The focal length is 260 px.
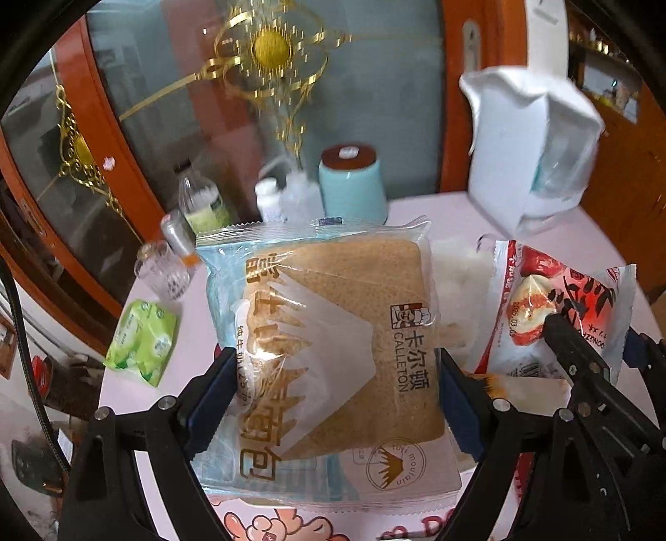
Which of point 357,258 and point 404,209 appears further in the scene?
point 404,209

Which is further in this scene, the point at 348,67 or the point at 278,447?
the point at 348,67

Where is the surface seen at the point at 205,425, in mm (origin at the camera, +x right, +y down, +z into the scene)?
(-43, 49, 70)

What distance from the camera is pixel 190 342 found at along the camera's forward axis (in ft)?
1.144

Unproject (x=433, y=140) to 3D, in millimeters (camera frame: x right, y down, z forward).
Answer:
(207, -287, 432)

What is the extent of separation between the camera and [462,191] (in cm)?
49.4

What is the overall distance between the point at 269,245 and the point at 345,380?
0.076 metres

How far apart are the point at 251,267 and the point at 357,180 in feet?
0.907

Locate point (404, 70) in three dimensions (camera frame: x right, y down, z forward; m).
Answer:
(0.127, -0.365, 0.315)

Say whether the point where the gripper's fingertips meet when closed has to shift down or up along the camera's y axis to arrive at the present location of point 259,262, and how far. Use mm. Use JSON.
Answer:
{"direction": "up", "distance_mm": 45}

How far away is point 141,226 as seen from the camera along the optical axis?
0.441 meters

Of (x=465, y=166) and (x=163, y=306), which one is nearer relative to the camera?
(x=163, y=306)

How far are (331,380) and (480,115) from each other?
454mm

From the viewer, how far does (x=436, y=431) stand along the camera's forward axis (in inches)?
3.51

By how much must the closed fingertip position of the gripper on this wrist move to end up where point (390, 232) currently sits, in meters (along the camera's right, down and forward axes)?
(0.032, -0.061, 0.002)

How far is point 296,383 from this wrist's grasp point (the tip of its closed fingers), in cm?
3.7

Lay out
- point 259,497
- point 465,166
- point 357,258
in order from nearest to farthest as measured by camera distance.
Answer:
point 259,497 → point 357,258 → point 465,166

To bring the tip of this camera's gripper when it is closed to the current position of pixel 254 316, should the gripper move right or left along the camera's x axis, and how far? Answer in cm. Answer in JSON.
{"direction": "left", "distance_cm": 3.4}

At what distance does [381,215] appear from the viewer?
1.375ft

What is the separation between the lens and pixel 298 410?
9.3 cm

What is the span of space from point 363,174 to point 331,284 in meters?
0.281

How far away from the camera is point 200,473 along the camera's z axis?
7.9 cm

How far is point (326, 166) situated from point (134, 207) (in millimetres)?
407

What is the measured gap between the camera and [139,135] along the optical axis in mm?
316

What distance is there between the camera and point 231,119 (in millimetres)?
351

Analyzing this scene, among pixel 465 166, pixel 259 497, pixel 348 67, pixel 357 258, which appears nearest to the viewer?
pixel 259 497

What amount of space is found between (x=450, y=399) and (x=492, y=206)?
42.7cm
